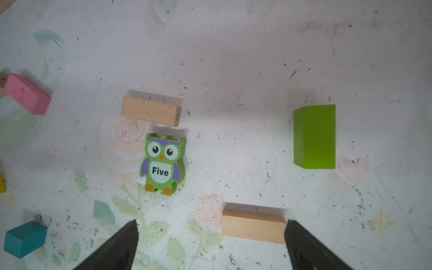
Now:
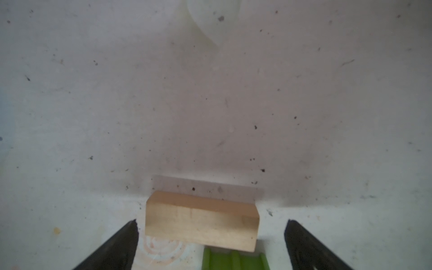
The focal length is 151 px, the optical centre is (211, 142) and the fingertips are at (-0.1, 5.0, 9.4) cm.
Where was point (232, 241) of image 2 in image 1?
[163, 119]
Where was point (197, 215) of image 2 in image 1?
[147, 104]
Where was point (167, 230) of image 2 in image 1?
[132, 112]
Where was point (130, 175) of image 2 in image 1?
[119, 89]
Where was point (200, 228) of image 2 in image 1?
[148, 111]
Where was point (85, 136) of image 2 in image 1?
[100, 68]
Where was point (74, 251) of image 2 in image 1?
[84, 135]
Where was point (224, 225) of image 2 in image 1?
[160, 109]
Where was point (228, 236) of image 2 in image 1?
[161, 116]
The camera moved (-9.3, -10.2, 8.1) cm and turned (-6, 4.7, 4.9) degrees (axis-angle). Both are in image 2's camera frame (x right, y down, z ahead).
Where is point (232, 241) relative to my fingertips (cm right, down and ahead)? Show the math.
In image 1: (163, 119)
Lens distortion: small
With the camera's turn undone = (163, 119) rotated by (6, -4.7, -4.9) degrees = (145, 107)
Disparity in y = 107 − 241 = -134 px
Pixels from centre = 107 − 142 = -35 px
Depth = (focal length × move down − pixels from centre × move ahead) ÷ disparity = (151 × (-10.2) − (-35) × 8.1) ÷ (-134) = (-1540.2 − (-283.5)) ÷ (-134) = -1256.7 ÷ (-134) = 9.4 cm
Right of the camera ≈ 1.3 cm
Down from the camera ≈ 5.7 cm
From the fingertips = (right, down, depth) − fingertips = (1.3, 5.7, 9.4) − (-0.1, 5.0, 9.4) = (1.4, 0.7, 0.0) cm
Is that point where the fingertips would close? yes
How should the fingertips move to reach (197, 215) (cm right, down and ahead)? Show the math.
In image 1: (147, 104)
Lens distortion: small, but non-square pixels can throw off triangulation
Estimated depth ≈ 10.0 cm
Right of the camera ≈ -0.9 cm
Down from the camera ≈ 4.5 cm
From the fingertips = (right, down, depth) − fingertips = (-0.9, 4.5, 10.0) − (-0.1, 5.0, 9.4) = (-0.8, -0.5, 0.6) cm
Is that point where the fingertips would close? maybe
